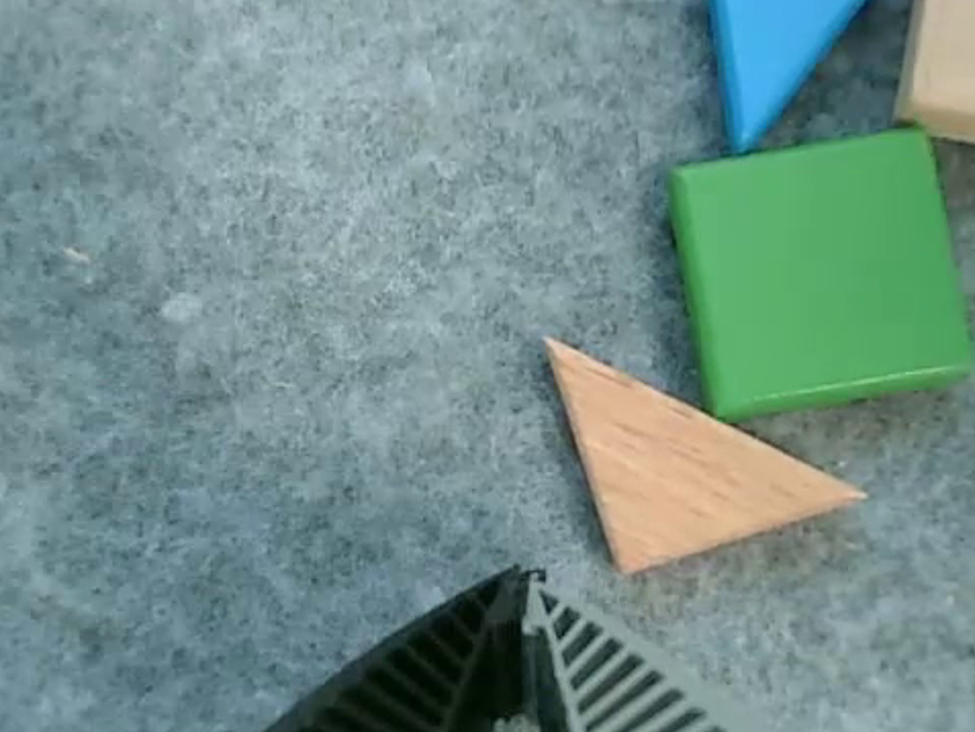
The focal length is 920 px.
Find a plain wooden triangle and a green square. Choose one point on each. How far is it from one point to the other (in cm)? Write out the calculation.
Plain wooden triangle: at (687, 469), depth: about 12.6 cm
Green square: at (818, 272), depth: about 12.6 cm
Gap across the image: about 3.2 cm
Depth gap = 12.6 - 12.6 = 0.0 cm
Total distance = sqrt(gap across the image^2 + depth gap^2) = sqrt(3.2^2 + 0.0^2) = 3.2 cm
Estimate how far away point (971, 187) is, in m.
0.135
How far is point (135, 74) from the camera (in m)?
0.143
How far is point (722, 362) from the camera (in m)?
0.126
